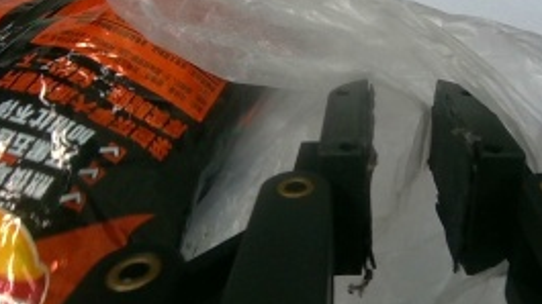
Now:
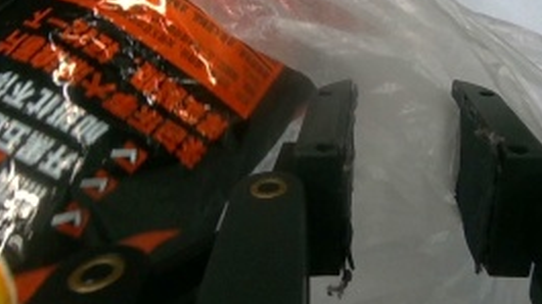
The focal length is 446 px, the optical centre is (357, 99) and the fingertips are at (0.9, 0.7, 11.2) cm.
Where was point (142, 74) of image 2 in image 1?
[116, 93]
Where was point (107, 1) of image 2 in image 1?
[82, 42]
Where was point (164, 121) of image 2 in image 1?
[137, 126]
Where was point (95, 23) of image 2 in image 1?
[75, 59]
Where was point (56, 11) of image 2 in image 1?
[42, 53]
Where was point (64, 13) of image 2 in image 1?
[49, 54]
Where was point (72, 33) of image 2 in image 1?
[58, 68]
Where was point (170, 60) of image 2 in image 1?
[137, 81]
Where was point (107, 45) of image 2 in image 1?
[87, 74]
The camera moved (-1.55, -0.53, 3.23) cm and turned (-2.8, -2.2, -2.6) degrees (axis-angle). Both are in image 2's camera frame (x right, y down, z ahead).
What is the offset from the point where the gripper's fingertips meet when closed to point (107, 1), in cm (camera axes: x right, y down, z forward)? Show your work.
Match in image 1: (82, 42)
Lens distortion: small
Corrected for the turn = (82, 42) rotated by (2.8, 2.2, 2.6) degrees = (106, 9)
Shift in y = 9 − 1 = 8 px, too small to triangulate
Depth ≈ 12.6 cm
Right of the camera = (x − centre x) × depth / focal length = (107 − 357) × 12.6 / 446 = -7.1 cm
Down from the camera = (y − centre y) × depth / focal length = (1 − 99) × 12.6 / 446 = -2.8 cm
From the fingertips = (right, down, depth) − fingertips = (-7.1, -2.8, 12.6) − (0.9, 0.7, 11.2) = (-8.0, -3.5, 1.4) cm
Between the fingers? no
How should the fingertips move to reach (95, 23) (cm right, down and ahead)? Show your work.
Match in image 1: (75, 59)
Lens distortion: small
Corrected for the turn = (75, 59) rotated by (2.8, 2.2, 2.6) degrees = (99, 26)
Shift in x = 99 − 95 = 4 px, too small to triangulate
Depth ≈ 12.3 cm
Right of the camera = (x − centre x) × depth / focal length = (95 − 357) × 12.3 / 446 = -7.2 cm
Down from the camera = (y − centre y) × depth / focal length = (23 − 99) × 12.3 / 446 = -2.1 cm
From the fingertips = (right, down, depth) − fingertips = (-7.2, -2.1, 12.3) − (0.9, 0.7, 11.2) = (-8.1, -2.8, 1.1) cm
Between the fingers? no
